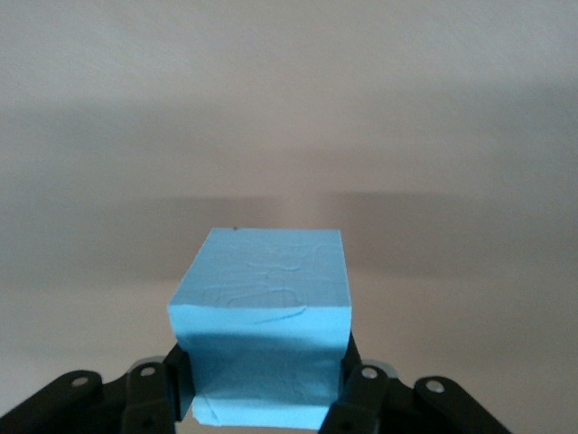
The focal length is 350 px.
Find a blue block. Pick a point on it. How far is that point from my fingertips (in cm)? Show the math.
Where the fingertips would meet: at (269, 353), depth ≈ 16.4 cm
Blue block: at (259, 307), depth ≈ 11.9 cm
Ahead = object depth − fingertip depth = 11.9 − 16.4 = -4.5 cm
Right of the fingertips ≈ -0.1 cm
Down from the fingertips ≈ -3.3 cm
Distance = √(ahead² + right² + down²) = √((-4.5)² + (-0.1)² + (-3.3)²) = 5.6 cm
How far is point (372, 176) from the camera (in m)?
0.241
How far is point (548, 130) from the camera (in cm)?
22.1
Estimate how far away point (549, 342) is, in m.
0.275
